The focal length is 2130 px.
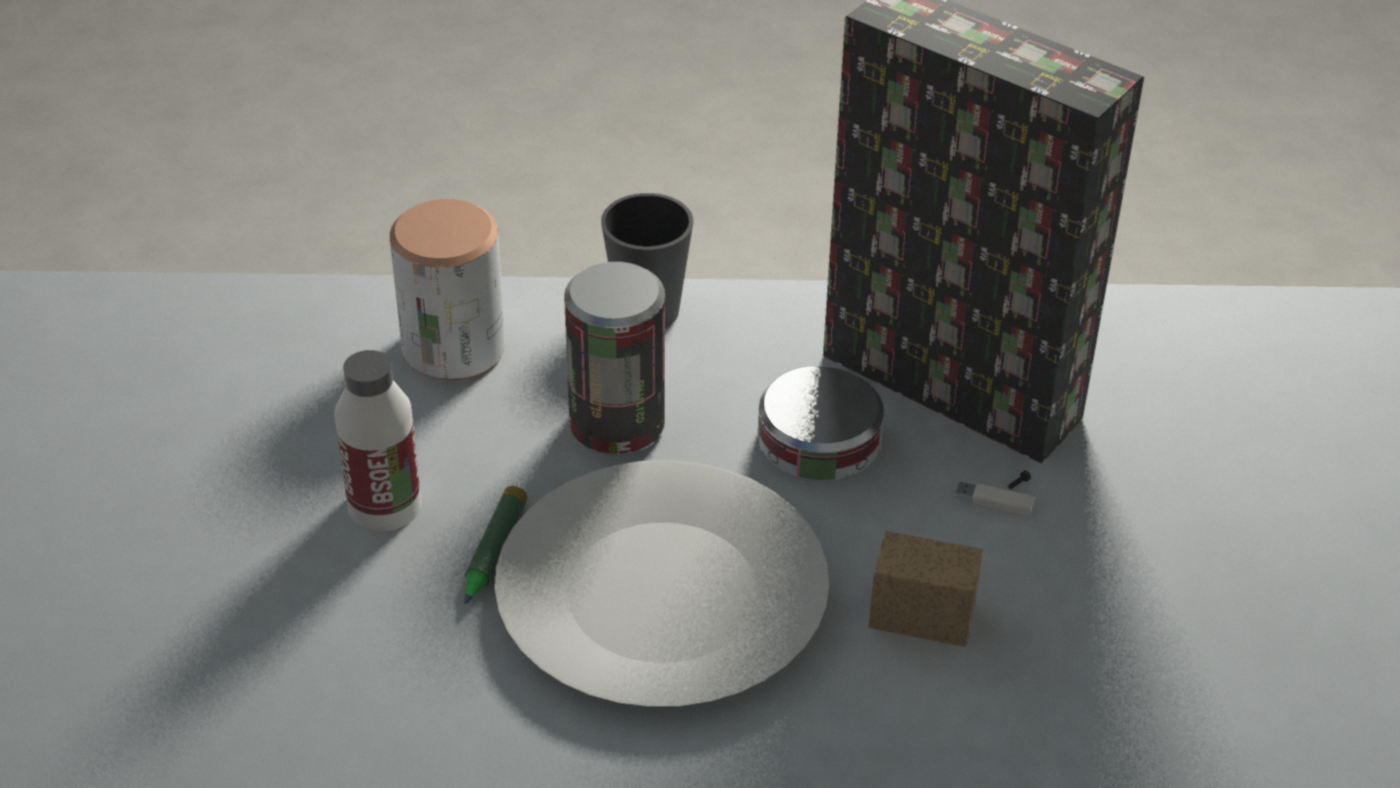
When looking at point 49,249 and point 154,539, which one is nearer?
point 154,539

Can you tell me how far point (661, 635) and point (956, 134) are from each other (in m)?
0.363

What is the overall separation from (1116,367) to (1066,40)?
1.556 meters

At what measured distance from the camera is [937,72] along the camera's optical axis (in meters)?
1.314

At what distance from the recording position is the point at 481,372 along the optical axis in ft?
4.937

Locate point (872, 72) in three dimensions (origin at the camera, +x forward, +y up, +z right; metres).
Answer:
(1.347, 0.204, 0.109)

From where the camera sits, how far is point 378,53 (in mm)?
2944

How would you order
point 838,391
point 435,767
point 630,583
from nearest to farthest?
point 435,767
point 630,583
point 838,391

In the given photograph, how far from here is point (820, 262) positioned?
261.3 centimetres

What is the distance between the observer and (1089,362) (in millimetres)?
1438

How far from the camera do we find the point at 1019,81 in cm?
128.3

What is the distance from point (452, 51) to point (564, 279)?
4.712 feet

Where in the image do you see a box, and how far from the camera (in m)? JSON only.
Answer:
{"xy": [975, 215], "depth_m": 1.359}

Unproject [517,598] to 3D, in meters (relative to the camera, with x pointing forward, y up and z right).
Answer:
(1.332, -0.128, -0.114)

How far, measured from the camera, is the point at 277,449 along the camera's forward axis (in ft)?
4.759

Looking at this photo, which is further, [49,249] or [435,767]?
[49,249]

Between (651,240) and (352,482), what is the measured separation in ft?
1.018

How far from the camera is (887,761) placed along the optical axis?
1259mm
